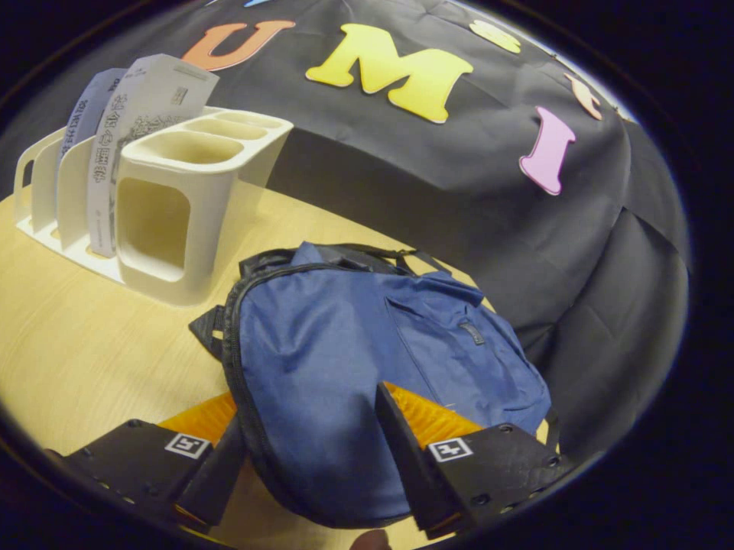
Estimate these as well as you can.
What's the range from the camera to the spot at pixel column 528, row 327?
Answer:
78.3 cm
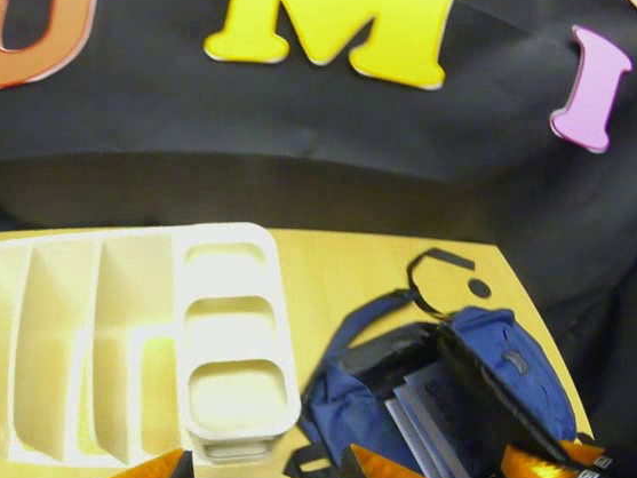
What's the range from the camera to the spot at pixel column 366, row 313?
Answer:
52.7 cm
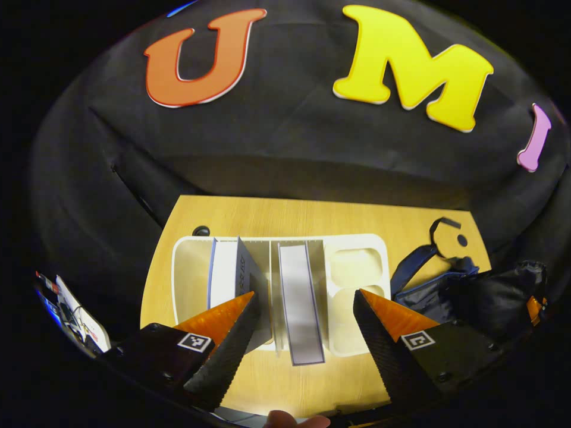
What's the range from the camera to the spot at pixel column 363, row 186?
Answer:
47.7 cm
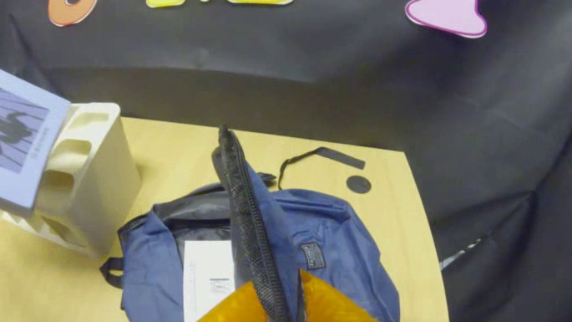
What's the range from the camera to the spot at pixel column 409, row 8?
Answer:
40.8 cm
